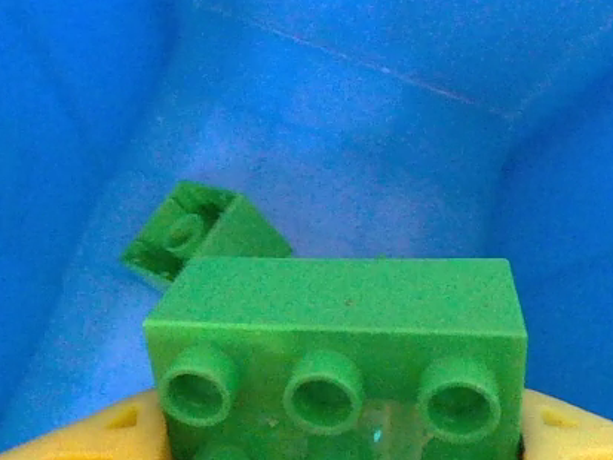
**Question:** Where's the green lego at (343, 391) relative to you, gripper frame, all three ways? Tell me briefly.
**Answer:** Shift 0.0in right, 0.8in up and 0.5in back.

